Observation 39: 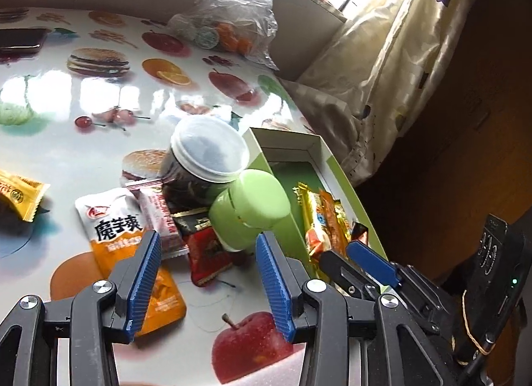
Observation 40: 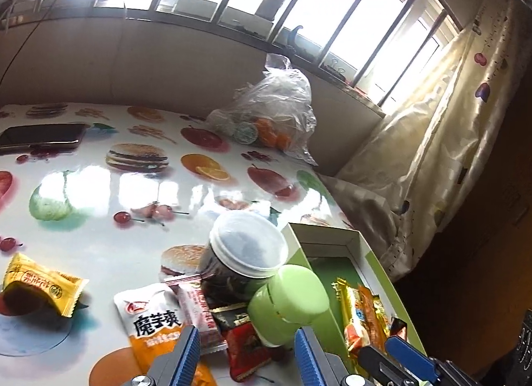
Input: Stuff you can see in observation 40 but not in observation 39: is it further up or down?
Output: up
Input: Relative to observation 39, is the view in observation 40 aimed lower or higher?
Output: higher
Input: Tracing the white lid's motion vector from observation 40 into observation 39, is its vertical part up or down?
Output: up
